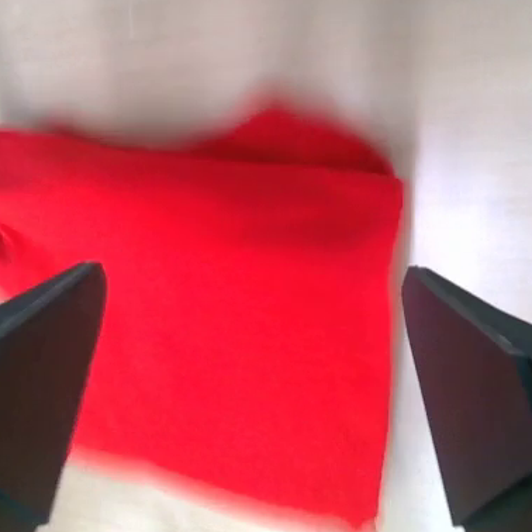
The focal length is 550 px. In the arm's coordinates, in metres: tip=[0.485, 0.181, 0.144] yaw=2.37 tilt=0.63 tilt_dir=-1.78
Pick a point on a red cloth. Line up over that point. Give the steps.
Red cloth: at (239, 376)
Spot straight below the gripper: (351, 160)
Gap right in the image ≈ -0.047 m
Gap up in the image ≈ -0.117 m
Image right, in the arm's axes = (cos(yaw), sin(yaw)) = (cos(2.37), sin(2.37)) = (-0.717, 0.697)
Image up, in the arm's axes = (-sin(yaw), cos(yaw)) = (-0.697, -0.717)
Move = gap right × image right + gap up × image up = -0.047 × (-0.717, 0.697) + (-0.117) × (-0.697, -0.717) = (0.115, 0.051) m
New position = tip + move = (0.485, 0.181) + (0.115, 0.051) = (0.600, 0.232) m
Distance to move = √(0.115² + 0.051²) = 0.126 m
Lined up to begin with (within 0.02 m)? 0.126 ≥ 0.02, so no
